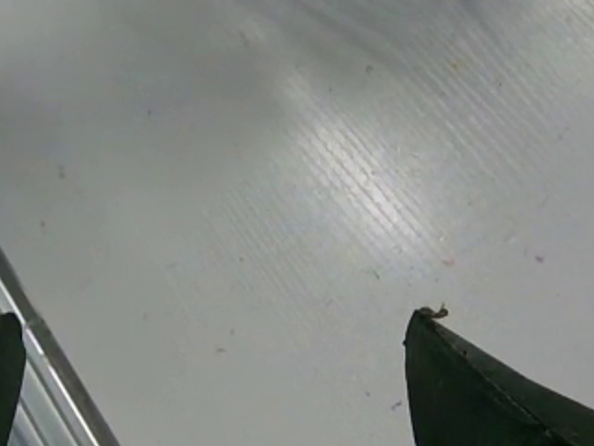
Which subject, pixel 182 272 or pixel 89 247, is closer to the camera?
pixel 182 272

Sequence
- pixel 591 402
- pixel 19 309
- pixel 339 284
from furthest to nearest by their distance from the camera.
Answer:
1. pixel 19 309
2. pixel 339 284
3. pixel 591 402

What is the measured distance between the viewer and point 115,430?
1.536 feet

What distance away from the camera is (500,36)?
0.34 meters

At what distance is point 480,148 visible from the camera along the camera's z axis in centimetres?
35.0

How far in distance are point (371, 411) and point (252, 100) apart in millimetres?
179

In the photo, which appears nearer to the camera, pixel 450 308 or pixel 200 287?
pixel 450 308

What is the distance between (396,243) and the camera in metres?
0.37

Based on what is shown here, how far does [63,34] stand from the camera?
1.541 ft

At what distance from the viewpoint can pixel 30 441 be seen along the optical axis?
19.92 inches

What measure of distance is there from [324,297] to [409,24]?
14.5 cm

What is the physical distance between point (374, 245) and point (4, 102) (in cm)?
29.0

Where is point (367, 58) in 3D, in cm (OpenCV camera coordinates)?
(3.5, -8.3, 37.4)

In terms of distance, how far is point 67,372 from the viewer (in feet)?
1.60

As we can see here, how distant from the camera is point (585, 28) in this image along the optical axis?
32.6 centimetres

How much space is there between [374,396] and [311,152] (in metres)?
0.13

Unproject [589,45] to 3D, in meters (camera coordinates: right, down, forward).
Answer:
(0.125, -0.076, 0.326)

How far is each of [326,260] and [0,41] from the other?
11.35 inches

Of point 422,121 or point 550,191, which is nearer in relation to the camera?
point 550,191

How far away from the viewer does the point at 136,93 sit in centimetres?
44.4

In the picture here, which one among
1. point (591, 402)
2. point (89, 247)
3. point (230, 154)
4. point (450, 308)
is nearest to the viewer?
point (591, 402)

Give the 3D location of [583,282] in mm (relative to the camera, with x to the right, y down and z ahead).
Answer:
(126, 26, 332)

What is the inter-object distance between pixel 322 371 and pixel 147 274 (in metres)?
0.13
